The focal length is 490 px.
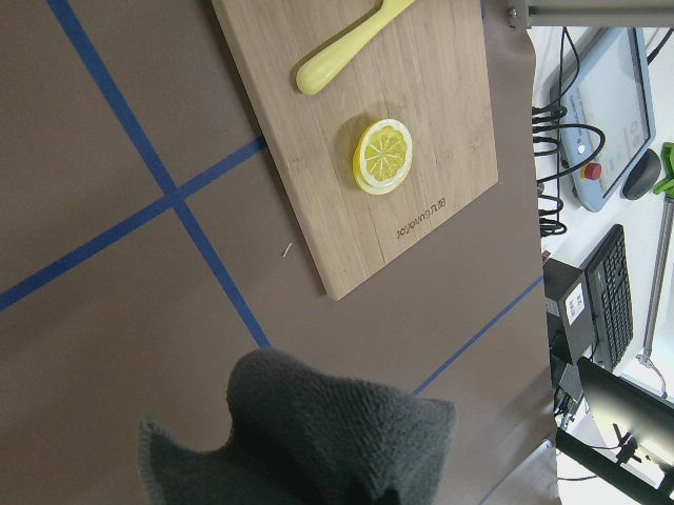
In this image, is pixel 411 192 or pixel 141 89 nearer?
pixel 141 89

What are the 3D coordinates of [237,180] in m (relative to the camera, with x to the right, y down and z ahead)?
(-0.077, -0.058, 0.379)

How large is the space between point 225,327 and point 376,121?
214mm

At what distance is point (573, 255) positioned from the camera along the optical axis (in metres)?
0.957

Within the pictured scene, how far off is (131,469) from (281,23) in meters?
0.375

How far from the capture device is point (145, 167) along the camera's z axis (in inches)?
13.20

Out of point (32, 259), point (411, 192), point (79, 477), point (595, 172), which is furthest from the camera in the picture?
point (595, 172)

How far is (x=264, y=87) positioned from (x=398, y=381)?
0.391 metres

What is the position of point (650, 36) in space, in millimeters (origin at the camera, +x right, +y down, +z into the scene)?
(548, -384, 852)

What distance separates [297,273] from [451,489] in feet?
1.787

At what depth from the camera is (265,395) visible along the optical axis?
0.167 metres

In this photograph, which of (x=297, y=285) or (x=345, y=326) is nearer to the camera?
(x=297, y=285)

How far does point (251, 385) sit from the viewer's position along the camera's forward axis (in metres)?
0.174

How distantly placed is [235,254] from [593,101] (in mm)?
663

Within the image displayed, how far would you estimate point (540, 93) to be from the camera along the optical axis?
707 mm

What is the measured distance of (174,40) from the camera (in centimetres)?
31.8

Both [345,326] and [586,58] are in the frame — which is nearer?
[345,326]

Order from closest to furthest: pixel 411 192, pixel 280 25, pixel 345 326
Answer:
pixel 280 25, pixel 411 192, pixel 345 326

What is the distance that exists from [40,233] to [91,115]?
82 millimetres

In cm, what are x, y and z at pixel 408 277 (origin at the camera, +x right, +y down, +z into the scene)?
(7.8, 2.4, 54.0)

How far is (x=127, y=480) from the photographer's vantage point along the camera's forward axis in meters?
0.415

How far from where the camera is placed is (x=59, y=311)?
0.334 meters

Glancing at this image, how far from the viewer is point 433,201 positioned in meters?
0.497
